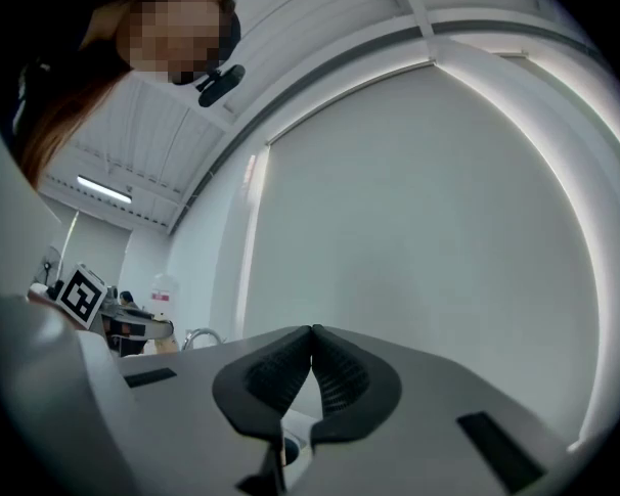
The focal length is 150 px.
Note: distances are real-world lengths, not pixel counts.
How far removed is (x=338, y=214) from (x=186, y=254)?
167.3 centimetres

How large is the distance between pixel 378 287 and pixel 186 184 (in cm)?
323.9

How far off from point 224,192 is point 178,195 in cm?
229.0

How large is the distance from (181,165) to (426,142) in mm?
2956

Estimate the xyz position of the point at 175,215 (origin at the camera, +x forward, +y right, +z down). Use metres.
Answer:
(2.733, -2.954, -0.718)

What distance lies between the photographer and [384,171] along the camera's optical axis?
0.577 m

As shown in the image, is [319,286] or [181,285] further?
[181,285]

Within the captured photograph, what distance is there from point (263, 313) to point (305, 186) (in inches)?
27.94

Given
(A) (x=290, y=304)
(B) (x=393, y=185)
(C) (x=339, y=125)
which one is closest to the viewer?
(B) (x=393, y=185)

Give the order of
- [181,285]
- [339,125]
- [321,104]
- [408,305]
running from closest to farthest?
[408,305], [339,125], [321,104], [181,285]

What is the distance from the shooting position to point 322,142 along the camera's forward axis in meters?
0.882

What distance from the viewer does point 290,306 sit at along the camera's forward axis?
643 mm

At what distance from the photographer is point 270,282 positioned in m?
0.756

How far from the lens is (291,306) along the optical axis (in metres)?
0.639

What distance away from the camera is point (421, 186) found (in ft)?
1.549

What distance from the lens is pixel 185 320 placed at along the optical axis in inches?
39.52

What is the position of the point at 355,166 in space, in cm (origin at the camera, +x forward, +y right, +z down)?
(67.3, 21.7, -39.0)

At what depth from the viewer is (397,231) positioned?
485 millimetres

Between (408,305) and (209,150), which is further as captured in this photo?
(209,150)

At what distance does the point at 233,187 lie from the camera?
3.459 ft

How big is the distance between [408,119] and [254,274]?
117.9cm

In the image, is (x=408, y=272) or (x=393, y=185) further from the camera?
(x=393, y=185)

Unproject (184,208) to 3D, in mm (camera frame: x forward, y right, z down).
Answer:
(2597, -2552, -813)
